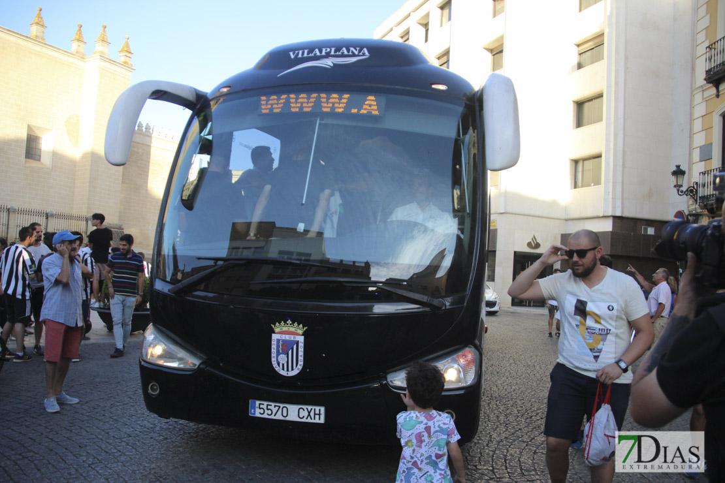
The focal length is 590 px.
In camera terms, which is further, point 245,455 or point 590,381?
point 245,455

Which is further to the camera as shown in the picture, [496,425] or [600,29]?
[600,29]

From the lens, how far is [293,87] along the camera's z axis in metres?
4.32

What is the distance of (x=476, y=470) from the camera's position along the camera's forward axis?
13.4ft

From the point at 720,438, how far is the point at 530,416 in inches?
172

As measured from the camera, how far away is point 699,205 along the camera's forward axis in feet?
60.9

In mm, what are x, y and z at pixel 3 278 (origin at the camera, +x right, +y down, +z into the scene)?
(-4550, 468, 7426)

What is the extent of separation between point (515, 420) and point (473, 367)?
2.29 metres

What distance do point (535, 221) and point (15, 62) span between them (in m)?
31.8

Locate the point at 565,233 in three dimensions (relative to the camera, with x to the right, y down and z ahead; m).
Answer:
(9.83, -0.36, 28.30)

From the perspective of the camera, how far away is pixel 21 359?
775 centimetres

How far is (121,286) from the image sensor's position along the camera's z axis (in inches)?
336

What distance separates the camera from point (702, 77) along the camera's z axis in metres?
18.8

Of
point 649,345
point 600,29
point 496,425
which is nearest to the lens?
point 649,345

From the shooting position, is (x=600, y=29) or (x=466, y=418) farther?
(x=600, y=29)

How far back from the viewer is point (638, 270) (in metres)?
25.8

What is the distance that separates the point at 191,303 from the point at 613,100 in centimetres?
2594

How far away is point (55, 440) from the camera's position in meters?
4.41

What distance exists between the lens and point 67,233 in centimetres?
564

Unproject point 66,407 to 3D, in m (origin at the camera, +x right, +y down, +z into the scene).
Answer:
(-2.72, 1.53, 5.39)

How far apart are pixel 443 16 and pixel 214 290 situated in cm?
3401

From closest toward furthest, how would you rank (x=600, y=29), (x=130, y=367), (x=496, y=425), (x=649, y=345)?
(x=649, y=345) → (x=496, y=425) → (x=130, y=367) → (x=600, y=29)

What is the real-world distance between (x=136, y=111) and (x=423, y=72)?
7.08 feet
